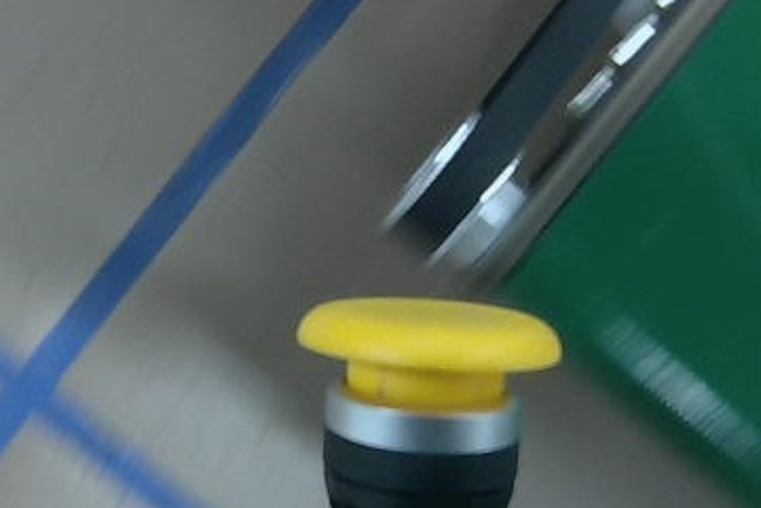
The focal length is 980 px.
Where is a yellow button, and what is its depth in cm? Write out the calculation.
Pixel: (417, 354)
Opposite edges: (324, 354), (559, 354)
Size in pixels = 559 - 324 = 235 px
Actual size ≈ 3.5 cm
Depth = focal length * actual size / size in pixels = 980 * 3.5 / 235 = 14.6 cm
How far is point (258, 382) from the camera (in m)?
0.28
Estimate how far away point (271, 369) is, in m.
0.28
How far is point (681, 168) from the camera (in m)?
0.21
